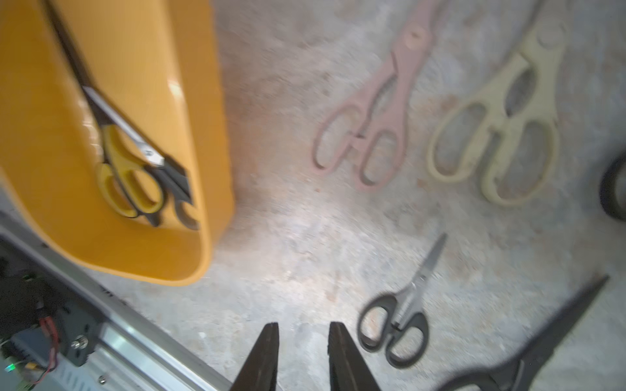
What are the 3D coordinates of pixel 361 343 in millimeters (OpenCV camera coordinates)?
(50, 121, 200)

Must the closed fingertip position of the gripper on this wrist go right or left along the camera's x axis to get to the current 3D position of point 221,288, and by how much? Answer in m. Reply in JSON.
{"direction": "left", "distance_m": 0.089}

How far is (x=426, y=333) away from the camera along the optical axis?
189 millimetres

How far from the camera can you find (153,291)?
0.818 ft

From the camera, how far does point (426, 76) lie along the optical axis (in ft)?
0.592

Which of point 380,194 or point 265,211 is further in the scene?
point 265,211

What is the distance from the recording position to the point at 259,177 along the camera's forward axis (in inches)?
8.47

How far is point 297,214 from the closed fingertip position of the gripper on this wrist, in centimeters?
12.1

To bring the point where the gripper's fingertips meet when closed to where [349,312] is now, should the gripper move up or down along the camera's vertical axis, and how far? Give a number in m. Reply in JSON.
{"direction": "down", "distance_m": 0.045}

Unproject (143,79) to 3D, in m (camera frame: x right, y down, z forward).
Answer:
(-0.132, -0.092, 0.177)

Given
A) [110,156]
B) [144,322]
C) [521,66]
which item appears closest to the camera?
[521,66]

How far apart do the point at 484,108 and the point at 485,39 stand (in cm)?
5.1

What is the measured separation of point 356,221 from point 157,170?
0.184m

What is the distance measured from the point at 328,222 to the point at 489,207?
0.131m

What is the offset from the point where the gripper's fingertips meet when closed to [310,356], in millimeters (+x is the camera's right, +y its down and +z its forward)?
(3, 90, 118)

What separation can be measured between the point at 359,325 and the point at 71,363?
1.192 feet

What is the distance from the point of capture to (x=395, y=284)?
0.194 metres

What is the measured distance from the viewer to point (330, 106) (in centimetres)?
19.8

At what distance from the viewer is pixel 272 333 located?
3.33 inches

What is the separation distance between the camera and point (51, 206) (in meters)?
0.183

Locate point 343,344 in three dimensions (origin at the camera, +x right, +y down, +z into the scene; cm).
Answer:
(1.3, 4.7, 7.7)

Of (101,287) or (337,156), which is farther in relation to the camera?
(101,287)

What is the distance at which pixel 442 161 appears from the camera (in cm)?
18.1

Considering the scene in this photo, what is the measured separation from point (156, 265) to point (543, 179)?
31.1 centimetres

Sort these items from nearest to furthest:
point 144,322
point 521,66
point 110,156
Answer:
1. point 521,66
2. point 110,156
3. point 144,322

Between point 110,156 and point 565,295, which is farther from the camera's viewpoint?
point 110,156

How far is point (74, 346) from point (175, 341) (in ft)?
0.400
